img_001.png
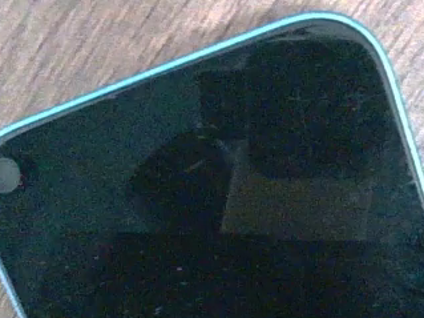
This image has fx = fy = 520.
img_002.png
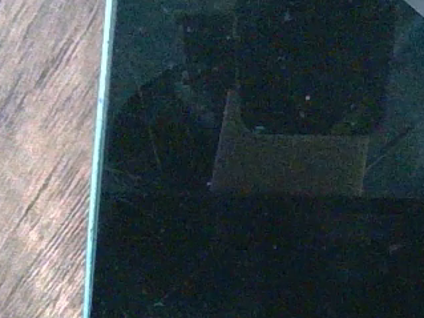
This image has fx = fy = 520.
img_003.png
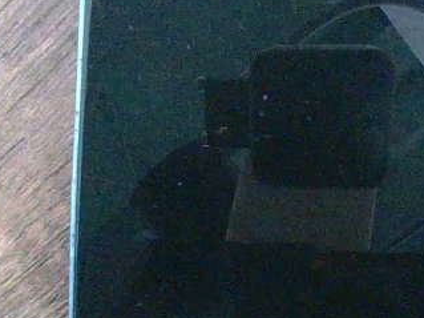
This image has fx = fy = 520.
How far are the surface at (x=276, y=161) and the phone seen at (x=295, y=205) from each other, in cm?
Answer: about 0.7 cm
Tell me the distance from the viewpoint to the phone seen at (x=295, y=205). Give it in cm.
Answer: about 8.0 cm
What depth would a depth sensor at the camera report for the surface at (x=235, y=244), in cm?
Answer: about 8.2 cm
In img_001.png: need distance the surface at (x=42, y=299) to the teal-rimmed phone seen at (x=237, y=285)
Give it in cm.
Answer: about 3.4 cm
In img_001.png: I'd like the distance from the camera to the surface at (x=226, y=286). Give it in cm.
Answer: about 8.4 cm
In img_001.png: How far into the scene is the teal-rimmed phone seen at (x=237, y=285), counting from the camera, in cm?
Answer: about 8.4 cm
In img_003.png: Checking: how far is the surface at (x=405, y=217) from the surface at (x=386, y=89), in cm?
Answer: about 2.0 cm
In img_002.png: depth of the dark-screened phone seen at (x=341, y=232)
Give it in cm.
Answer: about 8.0 cm
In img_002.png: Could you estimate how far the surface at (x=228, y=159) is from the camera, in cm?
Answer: about 8.1 cm
